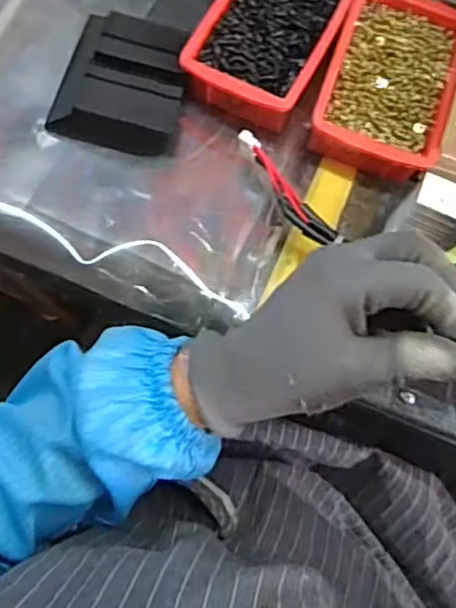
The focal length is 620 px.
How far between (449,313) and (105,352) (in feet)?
0.602

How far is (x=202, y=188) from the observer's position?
0.495 metres

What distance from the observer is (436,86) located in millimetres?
478

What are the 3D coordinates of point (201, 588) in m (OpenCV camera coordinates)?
(-0.013, 0.131, 0.312)

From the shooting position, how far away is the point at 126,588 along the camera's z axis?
310 millimetres

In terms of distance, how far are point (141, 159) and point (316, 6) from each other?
19.0cm

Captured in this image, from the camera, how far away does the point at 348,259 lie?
325mm

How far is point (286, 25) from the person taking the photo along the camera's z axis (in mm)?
479

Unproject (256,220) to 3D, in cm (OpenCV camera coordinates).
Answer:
(2.2, -6.9, 48.7)

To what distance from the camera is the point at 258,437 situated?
0.558 m

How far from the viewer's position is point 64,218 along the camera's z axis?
47.3cm

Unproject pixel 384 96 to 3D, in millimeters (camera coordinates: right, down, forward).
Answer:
(122, -165, 473)

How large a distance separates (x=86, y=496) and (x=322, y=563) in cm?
19.4

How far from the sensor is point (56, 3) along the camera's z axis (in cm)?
51.7

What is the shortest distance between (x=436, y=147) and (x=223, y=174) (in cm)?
16.6

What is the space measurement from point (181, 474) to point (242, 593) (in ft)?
0.219

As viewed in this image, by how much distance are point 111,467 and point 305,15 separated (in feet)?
1.211

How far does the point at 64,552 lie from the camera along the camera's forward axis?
35.3 cm
